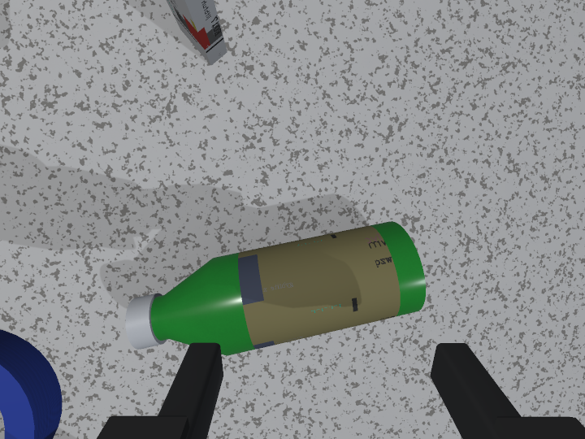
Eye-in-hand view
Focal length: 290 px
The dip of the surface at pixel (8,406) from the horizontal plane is 0 degrees.
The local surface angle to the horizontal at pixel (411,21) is 0 degrees.
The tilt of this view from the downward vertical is 6 degrees.
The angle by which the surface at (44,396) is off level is 90 degrees.
